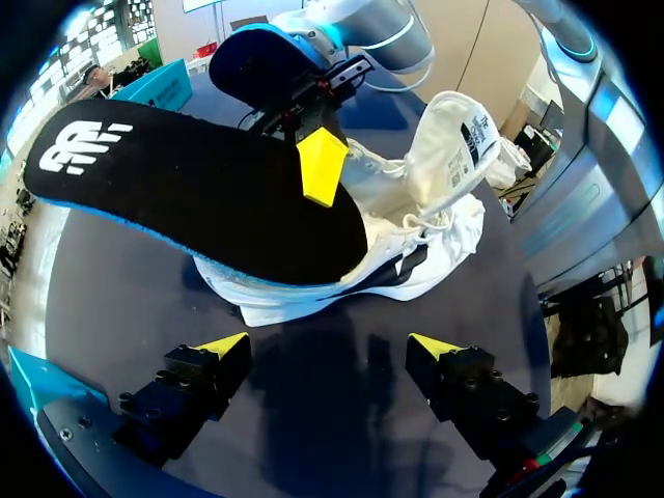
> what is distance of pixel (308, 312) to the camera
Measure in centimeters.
19.7 centimeters
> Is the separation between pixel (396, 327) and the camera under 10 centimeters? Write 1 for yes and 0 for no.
0
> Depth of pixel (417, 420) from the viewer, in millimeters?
158 millimeters
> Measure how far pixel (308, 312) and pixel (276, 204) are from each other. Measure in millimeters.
126 millimeters
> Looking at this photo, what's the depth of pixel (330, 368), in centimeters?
18.1 centimeters
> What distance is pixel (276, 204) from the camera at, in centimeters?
9.7 centimeters
